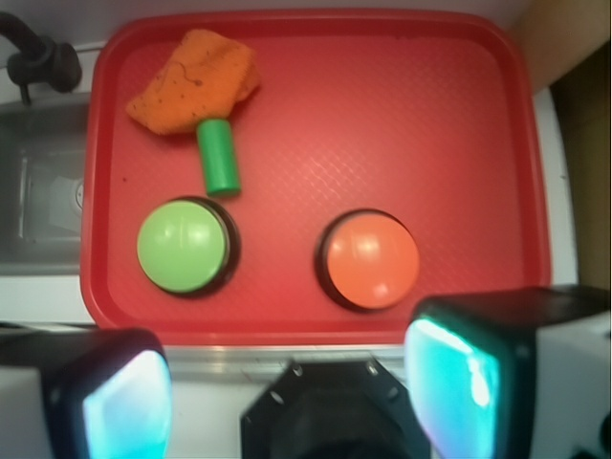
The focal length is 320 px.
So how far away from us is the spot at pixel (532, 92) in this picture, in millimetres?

277

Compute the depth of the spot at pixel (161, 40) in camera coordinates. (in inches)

11

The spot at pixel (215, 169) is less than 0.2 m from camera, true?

No.

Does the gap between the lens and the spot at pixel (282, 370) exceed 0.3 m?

No.

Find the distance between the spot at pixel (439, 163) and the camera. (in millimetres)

281

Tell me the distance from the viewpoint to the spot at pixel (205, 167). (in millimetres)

255

